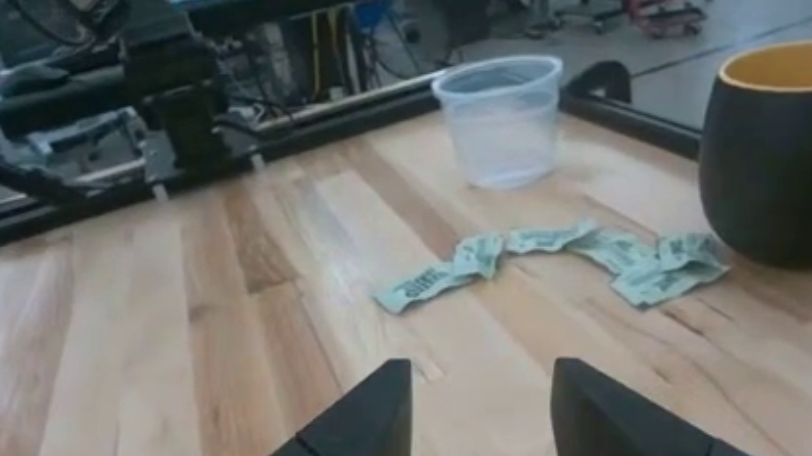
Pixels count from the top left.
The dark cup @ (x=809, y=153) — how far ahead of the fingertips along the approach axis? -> 21.0 cm
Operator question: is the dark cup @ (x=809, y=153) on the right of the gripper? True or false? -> true
